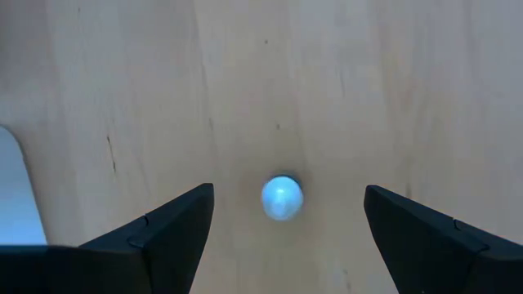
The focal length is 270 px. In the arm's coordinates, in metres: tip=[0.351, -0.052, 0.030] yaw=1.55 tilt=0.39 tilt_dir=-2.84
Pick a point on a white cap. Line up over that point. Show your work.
White cap: pixel (282, 198)
Spot straight below the gripper: (288, 195)
Error right in the picture ≈ -0.002 m
Error up in the picture ≈ -0.001 m
Picture right, in the arm's axes = (cos(yaw), sin(yaw)) = (cos(1.55), sin(1.55)) = (0.021, 1.000)
Picture up, in the arm's axes = (-sin(yaw), cos(yaw)) = (-1.000, 0.021)
Move = error right × picture right + error up × picture up = -0.002 × (0.021, 1.000) + (-0.001) × (-1.000, 0.021) = (0.001, -0.002) m
Goal = tip + move = (0.351, -0.052) + (0.001, -0.002) = (0.352, -0.054) m
Distance to move = √(0.001² + (-0.002)²) = 0.002 m
Already lined up (within 0.02 m)? 0.002 < 0.02, so yes
